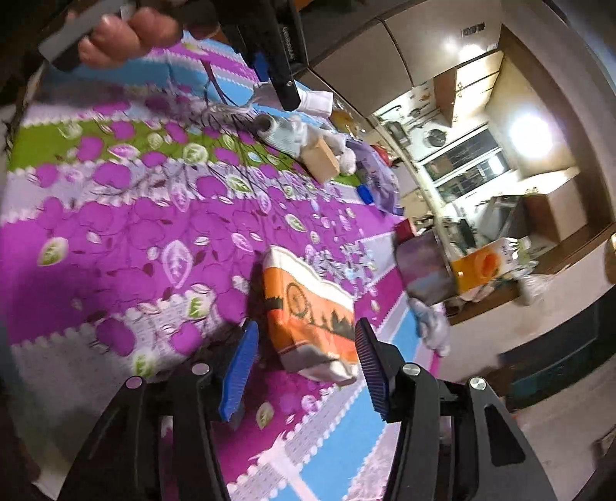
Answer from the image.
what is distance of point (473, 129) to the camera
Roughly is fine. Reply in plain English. Somewhere near 90 inches.
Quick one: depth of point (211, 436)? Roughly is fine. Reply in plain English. I'd estimate 2 inches.
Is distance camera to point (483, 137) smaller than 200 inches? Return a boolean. True
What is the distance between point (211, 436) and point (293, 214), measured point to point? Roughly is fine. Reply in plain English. roughly 8 inches
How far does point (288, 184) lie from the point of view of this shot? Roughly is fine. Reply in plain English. The camera is 10 inches from point (288, 184).
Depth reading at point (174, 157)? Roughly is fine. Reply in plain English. Approximately 6 inches.
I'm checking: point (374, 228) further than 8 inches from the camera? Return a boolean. True
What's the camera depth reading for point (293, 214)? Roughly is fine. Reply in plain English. 9 inches or so.
